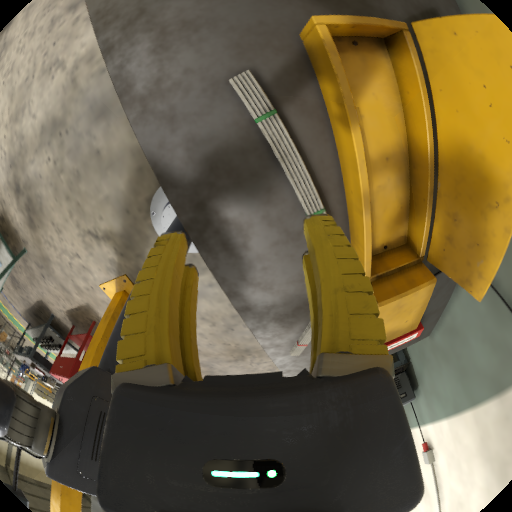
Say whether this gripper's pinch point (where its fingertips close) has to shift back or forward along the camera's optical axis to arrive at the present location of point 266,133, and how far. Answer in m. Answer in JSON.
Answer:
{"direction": "forward", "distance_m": 0.110}

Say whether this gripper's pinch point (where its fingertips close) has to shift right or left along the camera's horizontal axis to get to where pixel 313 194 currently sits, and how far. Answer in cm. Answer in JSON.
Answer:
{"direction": "right", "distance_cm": 10.0}

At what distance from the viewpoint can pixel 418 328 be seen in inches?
23.95

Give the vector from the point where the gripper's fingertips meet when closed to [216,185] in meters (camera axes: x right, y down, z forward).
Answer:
(-0.058, -0.112, 0.173)

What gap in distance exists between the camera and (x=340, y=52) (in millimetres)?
177

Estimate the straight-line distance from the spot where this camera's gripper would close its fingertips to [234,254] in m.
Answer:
0.26

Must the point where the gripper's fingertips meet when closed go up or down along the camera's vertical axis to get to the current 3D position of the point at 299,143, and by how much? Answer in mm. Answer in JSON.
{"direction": "up", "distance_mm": 172}

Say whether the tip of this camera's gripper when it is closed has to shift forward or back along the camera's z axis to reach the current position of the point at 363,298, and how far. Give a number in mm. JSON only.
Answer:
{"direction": "back", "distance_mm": 75}

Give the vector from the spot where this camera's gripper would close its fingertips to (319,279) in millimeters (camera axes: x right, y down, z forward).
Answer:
(35, 14, -59)

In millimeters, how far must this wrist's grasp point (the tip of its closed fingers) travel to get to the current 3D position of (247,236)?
235

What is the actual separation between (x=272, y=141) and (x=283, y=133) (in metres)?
0.02

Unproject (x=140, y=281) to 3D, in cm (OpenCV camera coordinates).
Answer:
(-6.0, 1.3, 9.4)

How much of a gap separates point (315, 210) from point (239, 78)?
24.2 centimetres

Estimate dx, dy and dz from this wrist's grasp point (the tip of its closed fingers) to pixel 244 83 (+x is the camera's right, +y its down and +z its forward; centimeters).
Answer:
(-0.9, -23.3, 6.4)

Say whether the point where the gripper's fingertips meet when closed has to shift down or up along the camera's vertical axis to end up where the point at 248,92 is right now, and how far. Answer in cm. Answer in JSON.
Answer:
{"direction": "up", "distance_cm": 22.3}

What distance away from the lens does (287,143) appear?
0.27m

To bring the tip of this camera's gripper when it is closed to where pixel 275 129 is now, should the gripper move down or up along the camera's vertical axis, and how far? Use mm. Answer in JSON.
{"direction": "up", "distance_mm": 177}

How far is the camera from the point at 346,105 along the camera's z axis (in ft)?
0.62

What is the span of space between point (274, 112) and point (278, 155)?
2.59 inches

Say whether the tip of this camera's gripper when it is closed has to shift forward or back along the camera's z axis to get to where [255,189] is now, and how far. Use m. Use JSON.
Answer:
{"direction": "forward", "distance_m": 0.180}
